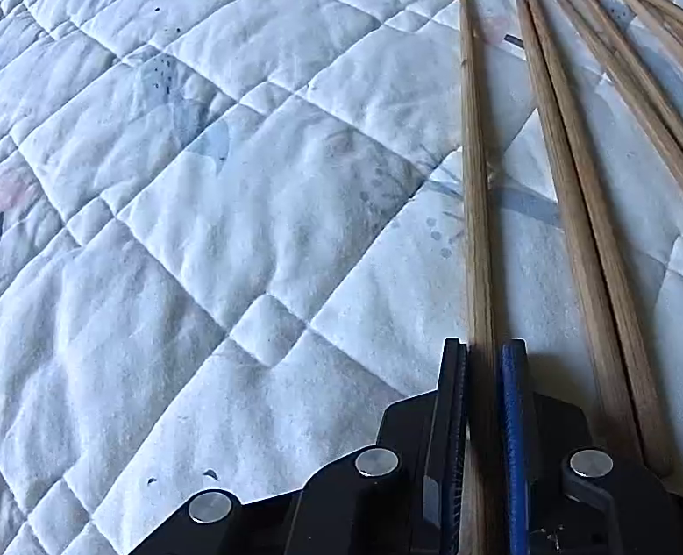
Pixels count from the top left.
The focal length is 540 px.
Work out how far pixel (550, 551) is from pixel (176, 250). Report lengths in millimeters. Number only. 128
Work out how far pixel (182, 245) is from pixel (203, 444). Report lengths in millimeters. Number only. 60
Work out how far pixel (598, 109) is from pixel (105, 539). Report lengths in millimeters. Number only. 209
What margin of depth does pixel (176, 250) have over pixel (328, 509) (millimeters)? Number only. 87
Please report the distance between the lens and pixel (105, 539). Report lengths in millimeters. Number only. 111
Relative to the camera, is pixel (550, 551) farther off than pixel (182, 245)? no
nearer the camera? pixel (598, 109) or pixel (203, 444) pixel (203, 444)
